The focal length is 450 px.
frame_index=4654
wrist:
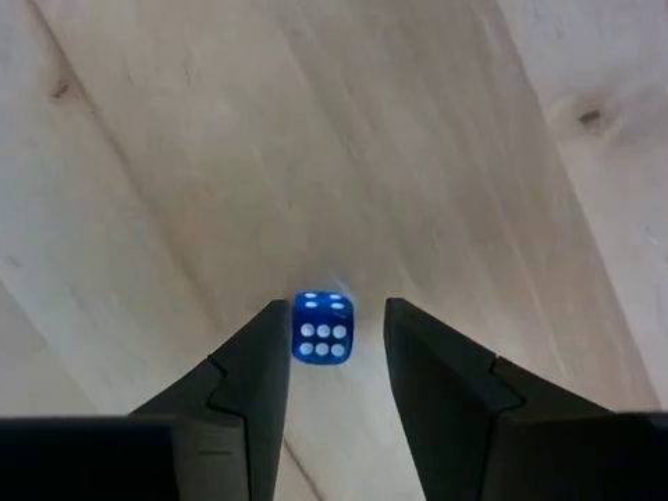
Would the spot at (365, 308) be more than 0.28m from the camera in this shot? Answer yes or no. No.
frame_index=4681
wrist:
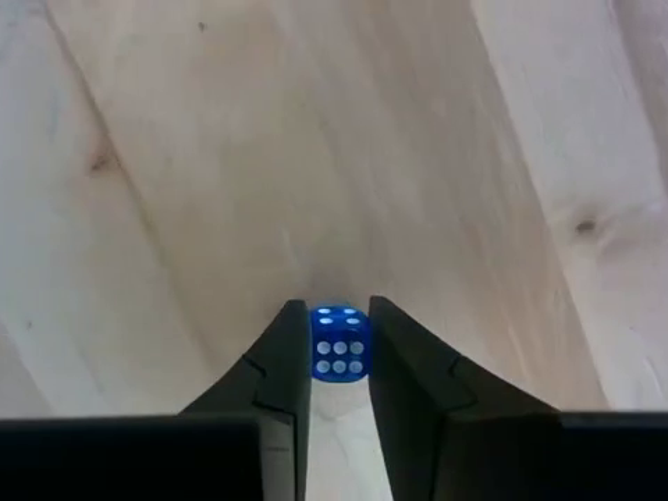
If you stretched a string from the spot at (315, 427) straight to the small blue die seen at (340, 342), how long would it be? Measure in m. Approx. 0.032m.
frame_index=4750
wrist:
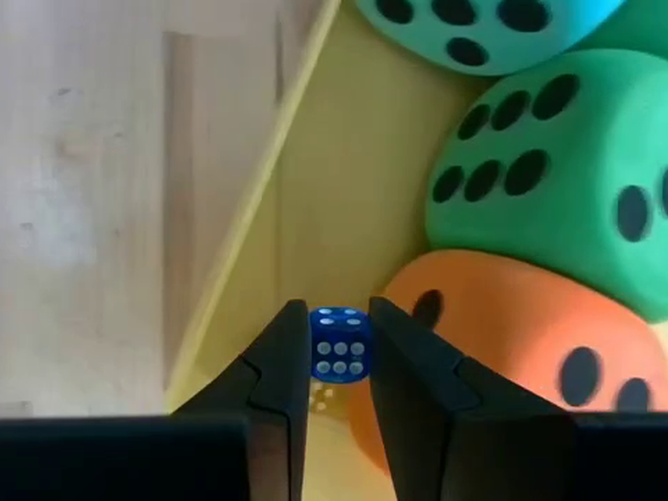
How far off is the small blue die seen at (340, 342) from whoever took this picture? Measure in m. Approx. 0.103m.
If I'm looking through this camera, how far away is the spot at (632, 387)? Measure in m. Approx. 0.146m.
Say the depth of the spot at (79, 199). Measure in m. Approx. 0.157m.
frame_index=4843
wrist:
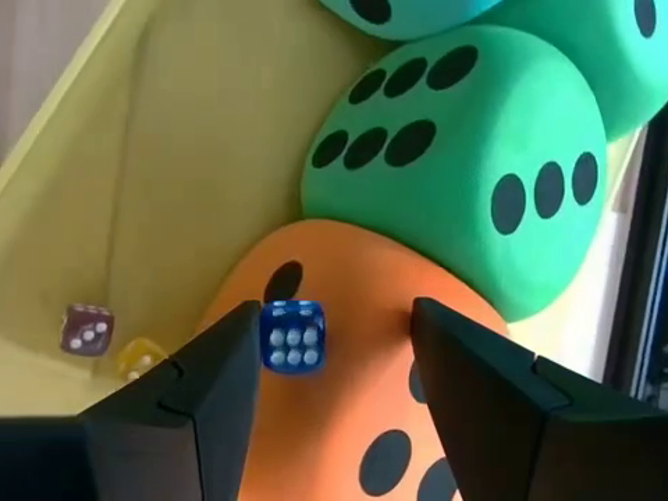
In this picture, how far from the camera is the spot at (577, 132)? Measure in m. Approx. 0.150m.
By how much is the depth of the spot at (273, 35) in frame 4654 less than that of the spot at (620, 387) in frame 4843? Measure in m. 0.249m.
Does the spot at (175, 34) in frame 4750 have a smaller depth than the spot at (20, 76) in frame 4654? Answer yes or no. No.
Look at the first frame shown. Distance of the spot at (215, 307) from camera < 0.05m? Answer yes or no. No.
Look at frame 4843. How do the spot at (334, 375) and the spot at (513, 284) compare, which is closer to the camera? The spot at (334, 375).
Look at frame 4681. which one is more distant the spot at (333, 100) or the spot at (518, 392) The spot at (333, 100).
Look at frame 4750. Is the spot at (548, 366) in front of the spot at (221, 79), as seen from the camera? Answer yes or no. Yes.
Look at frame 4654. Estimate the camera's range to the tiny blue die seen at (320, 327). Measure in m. Approx. 0.108m.
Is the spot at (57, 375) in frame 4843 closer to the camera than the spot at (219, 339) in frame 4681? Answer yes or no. No.
